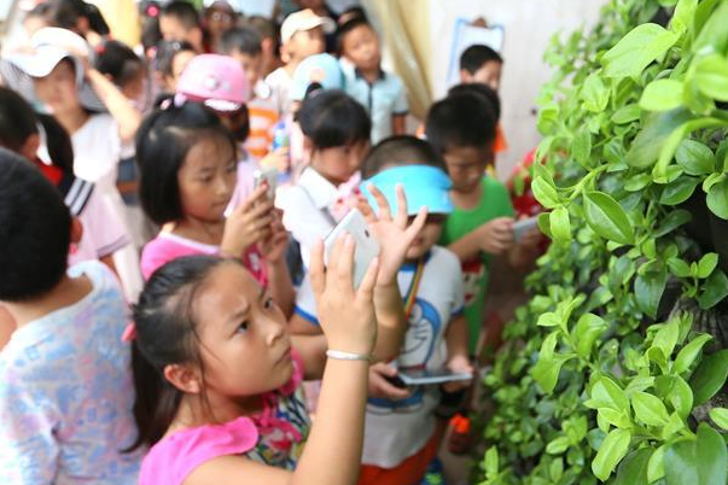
- The white t-shirt near (415, 352) — how wide is it in reality, in m?
- 0.3 m
- Kindly provide the distance between the boy in green shirt near (472, 197) and the child holding phone near (204, 198). Measure in m.
- 0.7 m
- Tell me the actual length of the white t-shirt near (415, 352). Measure in m.
- 0.4 m
- 0.12 m wide hole, the white smartphone near (361, 243) pass or not
- Yes
- What's the camera's distance to the boy in green shirt near (472, 197), in m?
- 1.8 m
